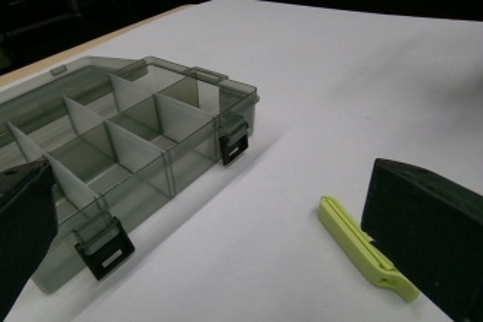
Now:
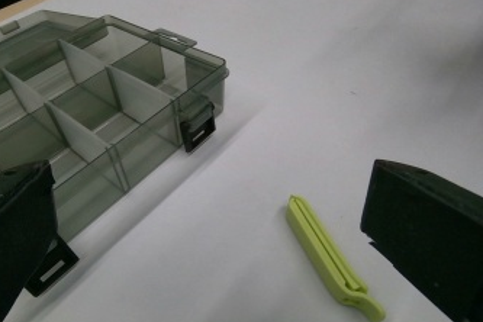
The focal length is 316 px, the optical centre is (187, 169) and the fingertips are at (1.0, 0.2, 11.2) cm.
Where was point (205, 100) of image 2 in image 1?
[241, 119]
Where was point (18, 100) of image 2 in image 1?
[71, 124]
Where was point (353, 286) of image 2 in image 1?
[386, 267]
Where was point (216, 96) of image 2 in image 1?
[249, 118]
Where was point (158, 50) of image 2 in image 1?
[195, 82]
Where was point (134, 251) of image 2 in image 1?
[182, 245]
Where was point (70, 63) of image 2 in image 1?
[117, 94]
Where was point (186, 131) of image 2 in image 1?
[225, 145]
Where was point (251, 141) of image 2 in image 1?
[280, 157]
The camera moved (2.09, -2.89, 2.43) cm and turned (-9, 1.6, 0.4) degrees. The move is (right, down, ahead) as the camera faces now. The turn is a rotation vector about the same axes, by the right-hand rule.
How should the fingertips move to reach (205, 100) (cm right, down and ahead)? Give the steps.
Same point in image 1: (241, 119)
Lens distortion: small
Without the rotation = (241, 119) rotated by (9, -1.6, -0.4) degrees = (233, 66)
Disparity in y = 66 - 100 = -34 px
Pixels from centre = 66 - 169 = -103 px
Depth = (focal length * move down - pixels from centre * move ahead) / disparity = (316 * (-2.89) - (-103) * 2.43) / (-34) = (-913.24 - (-250.29)) / (-34) = -662.95 / (-34) = 19.5 cm
Right of the camera = (x - centre x) * depth / focal length = (205 - 187) * 19.5 / 316 = 1.1 cm
Down from the camera = (y - centre y) * depth / focal length = (100 - 169) * 19.5 / 316 = -4.3 cm
Offset = (right, down, depth) - fingertips = (1.1, -4.3, 19.5) - (1.0, 0.2, 11.2) = (0.1, -4.5, 8.3) cm
Between the fingers? no
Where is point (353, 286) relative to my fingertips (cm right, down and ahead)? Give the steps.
Same point in image 1: (386, 267)
Lens distortion: small
Without the rotation = (386, 267) rotated by (9, -1.6, -0.4) degrees = (368, 212)
Disparity in y = 212 - 286 = -74 px
Pixels from centre = 212 - 169 = 43 px
Depth = (focal length * move down - pixels from centre * move ahead) / disparity = (316 * (-2.89) - 43 * 2.43) / (-74) = (-913.24 - 104.49) / (-74) = -1017.73 / (-74) = 13.8 cm
Right of the camera = (x - centre x) * depth / focal length = (353 - 187) * 13.8 / 316 = 7.2 cm
Down from the camera = (y - centre y) * depth / focal length = (286 - 169) * 13.8 / 316 = 5.1 cm
Offset = (right, down, depth) - fingertips = (7.2, 5.1, 13.8) - (1.0, 0.2, 11.2) = (6.2, 4.9, 2.6) cm
Between the fingers? no
